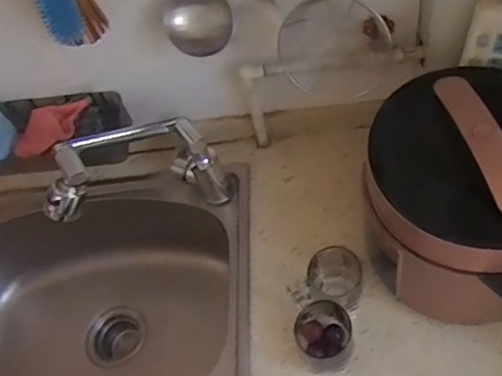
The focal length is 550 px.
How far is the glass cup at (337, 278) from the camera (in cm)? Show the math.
Opposite edges: (345, 246), (345, 309)
Physical size ~ 9.0 cm
Apparent size = 309 - 246 = 63 px
Distance = focal length * physical size / apparent size = 550 * 9.0 / 63 = 78.6 cm
